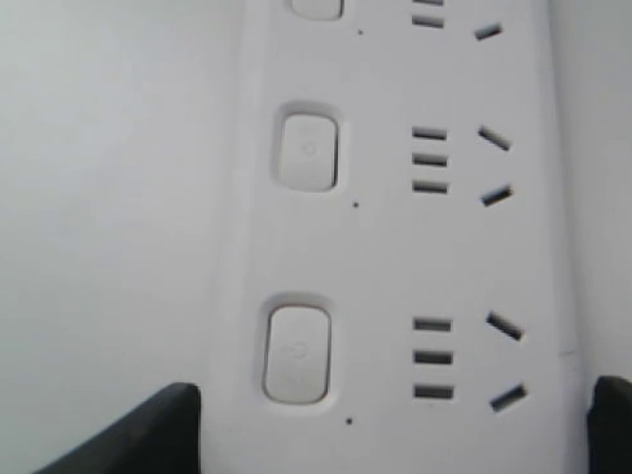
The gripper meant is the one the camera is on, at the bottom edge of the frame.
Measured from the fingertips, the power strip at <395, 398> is 1.2 cm away.
